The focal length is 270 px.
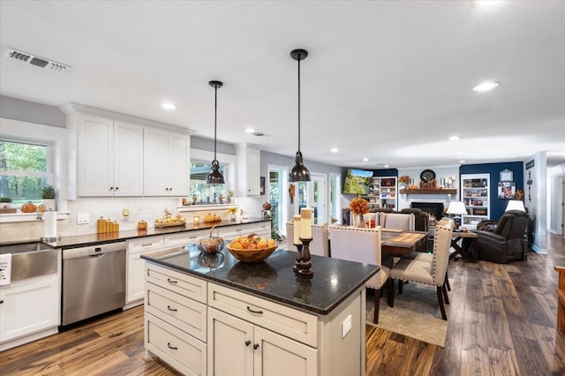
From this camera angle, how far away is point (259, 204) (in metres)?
6.25

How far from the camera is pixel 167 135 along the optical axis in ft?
13.1

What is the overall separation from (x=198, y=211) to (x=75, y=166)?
6.40 ft

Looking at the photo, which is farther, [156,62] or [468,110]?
[468,110]

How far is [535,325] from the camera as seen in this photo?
2.88 m

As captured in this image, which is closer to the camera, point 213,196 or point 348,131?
point 348,131

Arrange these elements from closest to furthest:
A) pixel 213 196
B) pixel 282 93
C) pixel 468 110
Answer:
pixel 282 93 < pixel 468 110 < pixel 213 196

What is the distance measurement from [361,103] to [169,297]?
8.80 feet

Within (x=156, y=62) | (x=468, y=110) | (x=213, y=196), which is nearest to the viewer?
(x=156, y=62)

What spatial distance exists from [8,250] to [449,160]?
30.3 feet

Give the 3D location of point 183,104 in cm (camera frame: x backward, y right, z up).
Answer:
(-309, -112, 94)

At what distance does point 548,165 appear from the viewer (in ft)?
28.6

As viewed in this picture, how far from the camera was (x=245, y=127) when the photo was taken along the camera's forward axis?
4.12 metres

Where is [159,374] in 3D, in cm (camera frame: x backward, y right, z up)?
(-214, -96, -145)

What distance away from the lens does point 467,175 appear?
9.06 m

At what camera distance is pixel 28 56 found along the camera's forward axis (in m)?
2.02

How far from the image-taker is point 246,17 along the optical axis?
1.58 metres

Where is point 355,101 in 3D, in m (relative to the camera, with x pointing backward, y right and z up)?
(-2.99, 0.79, 0.95)

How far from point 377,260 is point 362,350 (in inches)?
53.2

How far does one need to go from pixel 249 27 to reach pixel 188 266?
1.65 meters

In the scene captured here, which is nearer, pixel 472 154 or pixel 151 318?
pixel 151 318

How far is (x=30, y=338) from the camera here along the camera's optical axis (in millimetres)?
2588

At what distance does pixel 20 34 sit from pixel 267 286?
2237 millimetres
